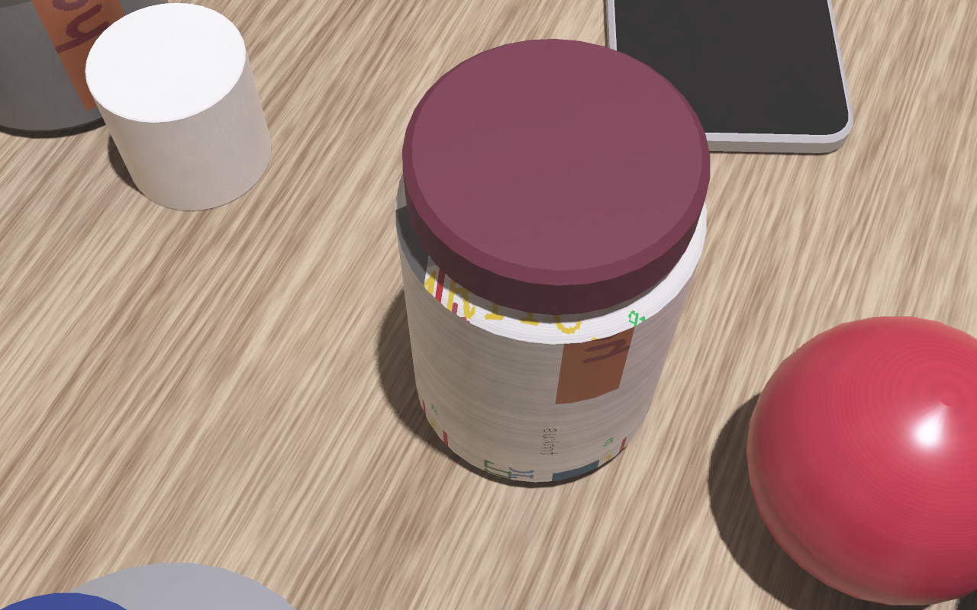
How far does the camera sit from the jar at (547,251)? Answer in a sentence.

The image puts the jar at (547,251) at a depth of 192 mm.

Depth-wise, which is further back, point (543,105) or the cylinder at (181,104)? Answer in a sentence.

Comparing how far point (543,105) and the cylinder at (181,104) are from the camera, the farther is the cylinder at (181,104).

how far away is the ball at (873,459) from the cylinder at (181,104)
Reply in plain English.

Straight-line distance, the cylinder at (181,104) to the ball at (873,459): 197 mm.

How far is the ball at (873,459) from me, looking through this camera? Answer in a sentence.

In this image, the depth of the ball at (873,459) is roughly 218 mm.

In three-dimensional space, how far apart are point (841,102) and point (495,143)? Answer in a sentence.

The distance of point (841,102) from point (495,143) is about 172 mm.

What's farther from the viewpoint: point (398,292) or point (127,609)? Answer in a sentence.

Given point (398,292) and point (127,609), the farther one from the lens is point (398,292).

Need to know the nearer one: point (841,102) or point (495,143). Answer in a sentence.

Of point (841,102) and point (495,143), the camera is closer to point (495,143).

